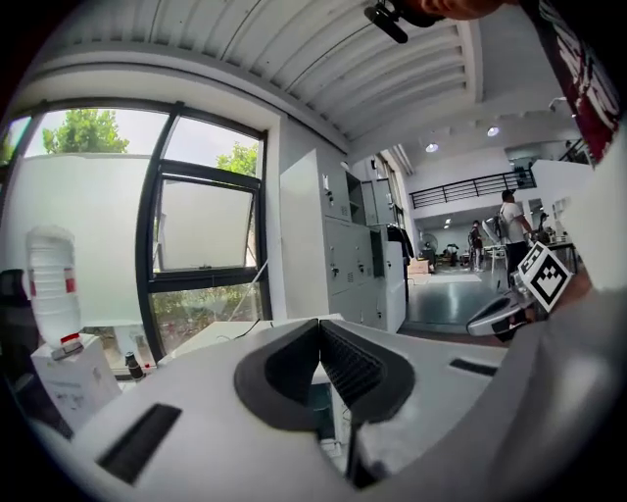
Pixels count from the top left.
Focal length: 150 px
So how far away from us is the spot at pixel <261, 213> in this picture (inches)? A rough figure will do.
50 in.
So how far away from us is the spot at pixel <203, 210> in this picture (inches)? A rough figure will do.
41 in.
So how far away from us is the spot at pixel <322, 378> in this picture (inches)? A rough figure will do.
7 in.
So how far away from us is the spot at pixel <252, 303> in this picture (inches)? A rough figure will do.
51 in.
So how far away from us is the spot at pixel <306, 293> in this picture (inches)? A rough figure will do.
35 in.
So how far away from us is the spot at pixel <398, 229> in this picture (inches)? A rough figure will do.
105 in.
